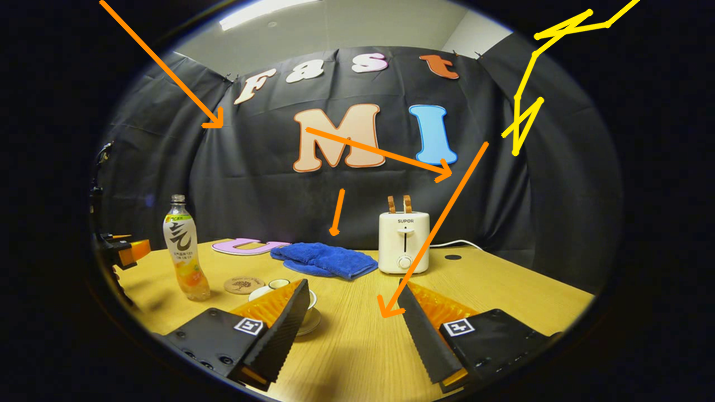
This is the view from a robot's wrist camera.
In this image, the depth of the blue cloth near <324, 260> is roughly 47.2 centimeters.
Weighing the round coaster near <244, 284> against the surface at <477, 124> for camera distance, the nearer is the round coaster near <244, 284>.
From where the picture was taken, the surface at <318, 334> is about 18.4 centimeters away.
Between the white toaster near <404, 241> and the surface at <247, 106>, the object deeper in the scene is the surface at <247, 106>.
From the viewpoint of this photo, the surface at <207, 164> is 79.9 centimeters away.
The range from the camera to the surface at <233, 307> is 20.9 centimeters.
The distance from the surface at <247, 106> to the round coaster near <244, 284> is 110.0 centimeters.
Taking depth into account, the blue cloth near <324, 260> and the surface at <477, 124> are 83.1 centimeters apart.
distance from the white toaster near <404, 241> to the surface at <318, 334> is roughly 30.0 centimeters
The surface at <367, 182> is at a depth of 69.6 centimeters.
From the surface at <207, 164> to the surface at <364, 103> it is 100.9 centimeters.
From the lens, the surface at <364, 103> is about 68.3 centimeters away.
